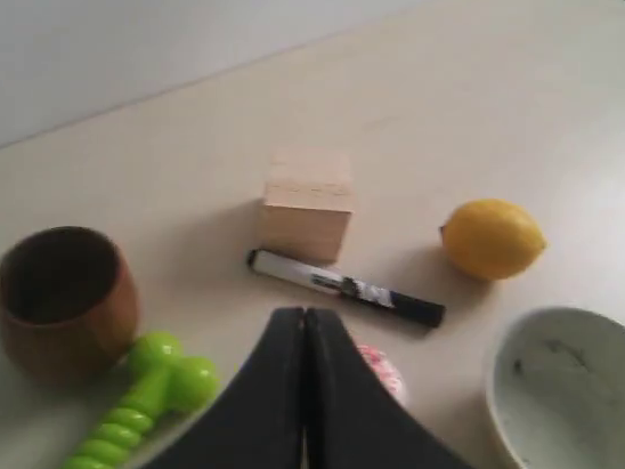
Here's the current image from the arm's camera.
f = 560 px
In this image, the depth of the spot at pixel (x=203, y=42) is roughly 0.493m.
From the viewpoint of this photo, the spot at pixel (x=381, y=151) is 0.494m away.
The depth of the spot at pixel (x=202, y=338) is 0.363m.
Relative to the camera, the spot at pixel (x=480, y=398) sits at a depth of 0.363m.
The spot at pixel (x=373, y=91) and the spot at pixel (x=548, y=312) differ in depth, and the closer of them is the spot at pixel (x=548, y=312).
